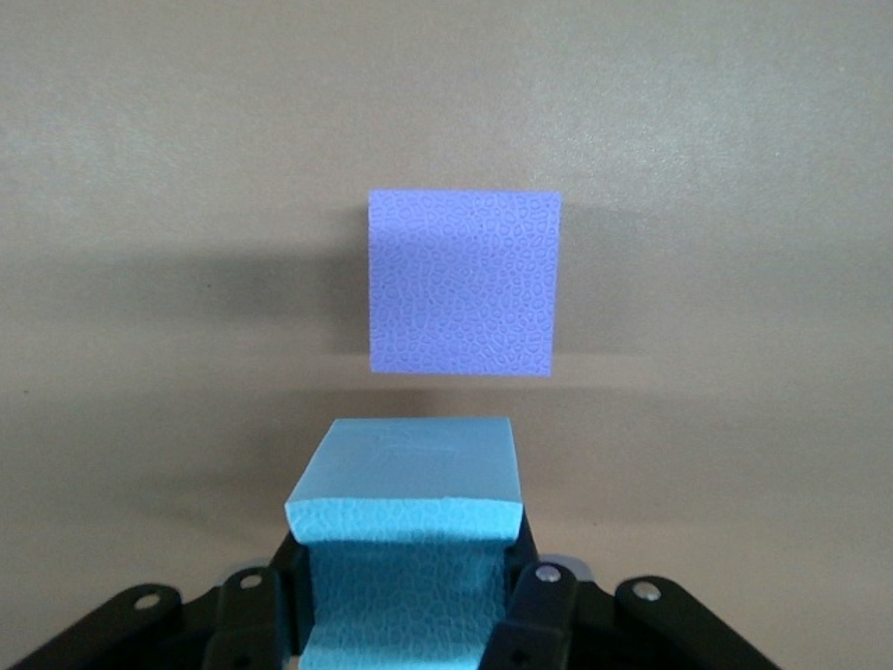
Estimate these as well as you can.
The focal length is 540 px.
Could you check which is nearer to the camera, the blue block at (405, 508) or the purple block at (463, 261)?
blue block
